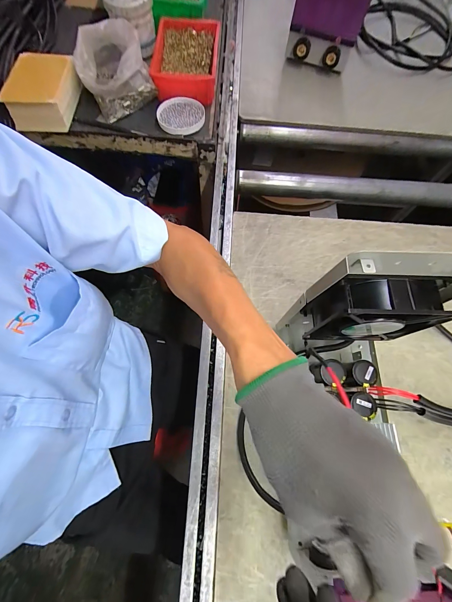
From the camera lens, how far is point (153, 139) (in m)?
0.542

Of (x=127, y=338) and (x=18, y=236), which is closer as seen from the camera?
(x=18, y=236)

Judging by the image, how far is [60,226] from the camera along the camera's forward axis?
23.5 centimetres

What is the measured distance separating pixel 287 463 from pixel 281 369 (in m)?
0.058

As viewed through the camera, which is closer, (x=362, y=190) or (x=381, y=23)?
(x=362, y=190)

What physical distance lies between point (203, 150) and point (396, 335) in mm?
494

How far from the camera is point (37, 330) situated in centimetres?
25.4

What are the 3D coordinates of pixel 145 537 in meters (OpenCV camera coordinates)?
(-0.164, 0.485, 0.552)

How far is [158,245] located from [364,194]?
49.6 centimetres

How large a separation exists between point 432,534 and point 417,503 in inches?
0.74

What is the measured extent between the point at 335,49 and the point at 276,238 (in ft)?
1.552

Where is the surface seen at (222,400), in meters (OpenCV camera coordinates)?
(-0.006, 0.149, 0.403)

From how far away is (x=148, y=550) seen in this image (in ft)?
1.807

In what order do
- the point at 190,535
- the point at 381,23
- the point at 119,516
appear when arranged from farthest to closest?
the point at 381,23, the point at 119,516, the point at 190,535

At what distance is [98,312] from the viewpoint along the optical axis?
315 mm

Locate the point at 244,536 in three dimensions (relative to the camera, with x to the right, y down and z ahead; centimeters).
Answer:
(2.4, 30.5, 35.0)

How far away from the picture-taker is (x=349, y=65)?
642 millimetres

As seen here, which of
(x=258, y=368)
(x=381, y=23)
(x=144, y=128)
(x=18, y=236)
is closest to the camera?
(x=258, y=368)

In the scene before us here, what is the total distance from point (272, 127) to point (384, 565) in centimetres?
71.2

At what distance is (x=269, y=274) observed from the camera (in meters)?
0.475

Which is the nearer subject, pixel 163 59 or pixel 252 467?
pixel 252 467

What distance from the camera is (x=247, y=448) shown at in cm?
37.9

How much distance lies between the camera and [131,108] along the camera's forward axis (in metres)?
0.557
